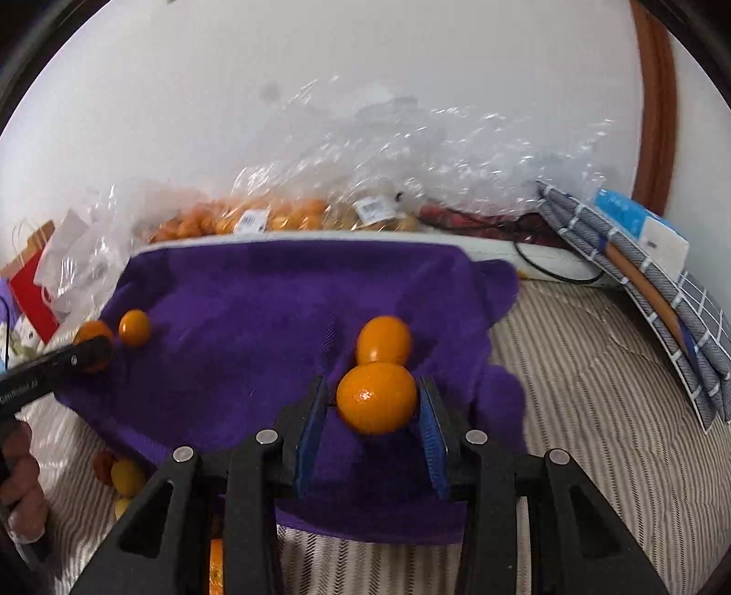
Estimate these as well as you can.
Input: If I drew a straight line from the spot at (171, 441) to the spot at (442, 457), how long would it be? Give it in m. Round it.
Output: 0.16 m or so.
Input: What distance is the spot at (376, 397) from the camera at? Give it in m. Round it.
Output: Its depth is about 0.10 m.
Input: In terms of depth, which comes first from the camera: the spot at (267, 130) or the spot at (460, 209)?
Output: It looks like the spot at (460, 209) is nearer.
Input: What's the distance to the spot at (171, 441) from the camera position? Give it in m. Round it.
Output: It's about 0.13 m away.
